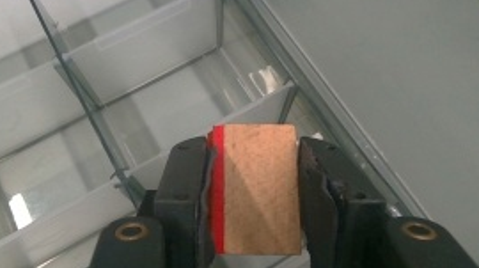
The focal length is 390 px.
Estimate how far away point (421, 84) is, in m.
0.17
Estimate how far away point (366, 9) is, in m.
0.18
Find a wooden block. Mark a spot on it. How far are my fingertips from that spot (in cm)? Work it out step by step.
Where the fingertips would meet: pixel (251, 166), depth ≈ 11.2 cm
Wooden block: pixel (254, 206), depth ≈ 9.1 cm
Ahead = object depth - fingertip depth = 9.1 - 11.2 = -2.1 cm
Right of the fingertips ≈ -0.1 cm
Down from the fingertips ≈ 0.8 cm
Distance = √(ahead² + right² + down²) = √((-2.1)² + (-0.1)² + 0.8²) = 2.2 cm
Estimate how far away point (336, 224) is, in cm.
7.4
